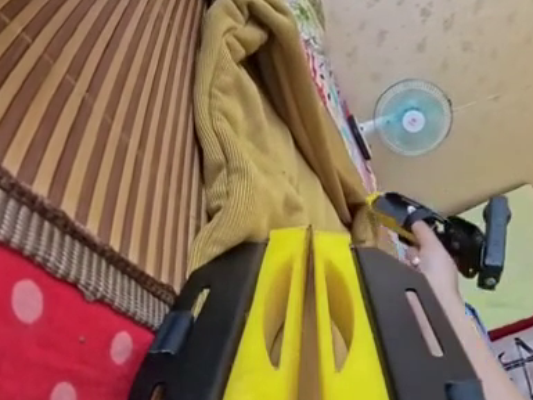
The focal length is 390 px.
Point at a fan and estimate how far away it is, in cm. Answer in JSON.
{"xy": [414, 118], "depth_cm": 186.7}
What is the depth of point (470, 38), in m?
1.850
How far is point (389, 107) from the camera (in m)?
1.890
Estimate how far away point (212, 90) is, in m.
0.185
